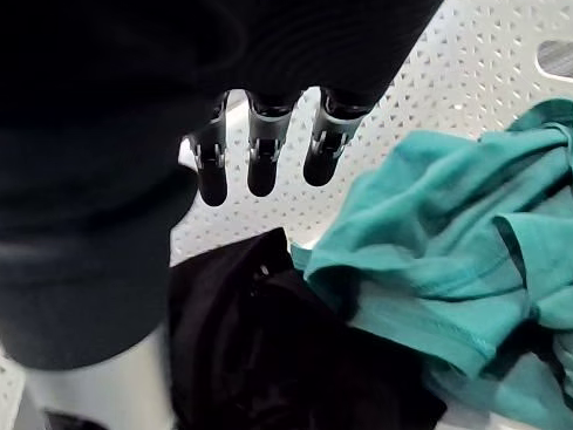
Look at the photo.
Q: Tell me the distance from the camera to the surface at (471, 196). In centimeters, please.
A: About 20 cm
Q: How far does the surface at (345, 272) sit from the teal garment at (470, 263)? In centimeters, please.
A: About 6 cm
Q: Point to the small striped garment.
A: I don't see any small striped garment in this image.
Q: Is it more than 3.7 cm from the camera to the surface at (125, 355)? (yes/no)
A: Yes
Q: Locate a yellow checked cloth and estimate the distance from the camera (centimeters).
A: I don't see a yellow checked cloth.
